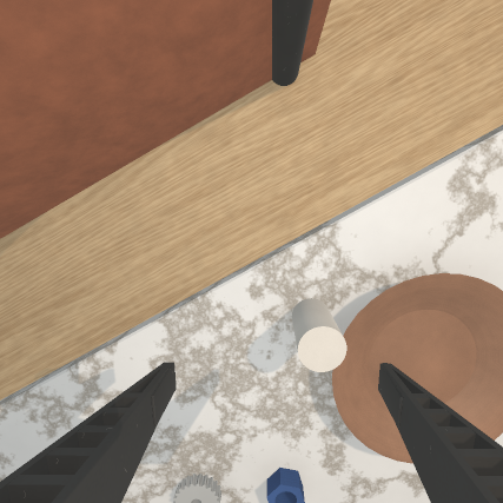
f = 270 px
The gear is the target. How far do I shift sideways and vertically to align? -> left 7.7 cm, down 20.9 cm
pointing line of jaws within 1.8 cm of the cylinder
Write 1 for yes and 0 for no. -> 0
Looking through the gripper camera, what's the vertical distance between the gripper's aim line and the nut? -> down 21.7 cm
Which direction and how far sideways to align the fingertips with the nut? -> right 0.7 cm
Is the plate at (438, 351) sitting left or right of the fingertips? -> right
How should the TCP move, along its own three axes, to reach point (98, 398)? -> left 16.5 cm, down 11.2 cm, forward 12.2 cm
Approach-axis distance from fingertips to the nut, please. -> about 11.4 cm
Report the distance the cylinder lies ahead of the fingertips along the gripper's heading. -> about 7.3 cm
